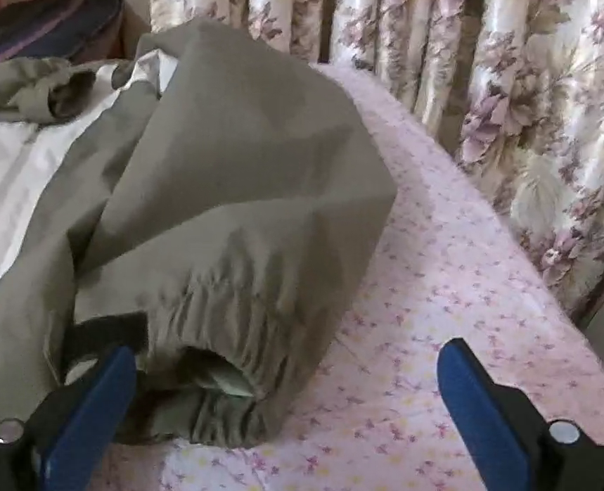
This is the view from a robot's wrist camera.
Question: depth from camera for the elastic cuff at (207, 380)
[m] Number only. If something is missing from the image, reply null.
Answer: 0.148

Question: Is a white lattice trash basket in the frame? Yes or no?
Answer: No.

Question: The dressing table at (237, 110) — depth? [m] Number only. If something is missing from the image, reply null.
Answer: null

